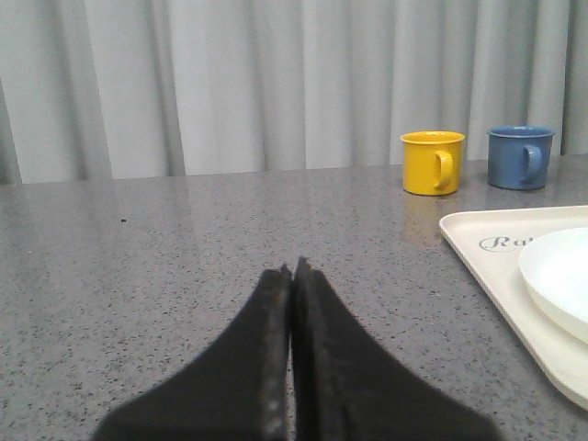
Out of the spot at <192, 319> and the spot at <433, 239>, which one is the farther away?

Probably the spot at <433, 239>.

what depth is the spot at <90, 383> at

It's roughly 26.3cm from the lens.

depth from camera for the spot at <51, 153>

Looks like 72.0cm.

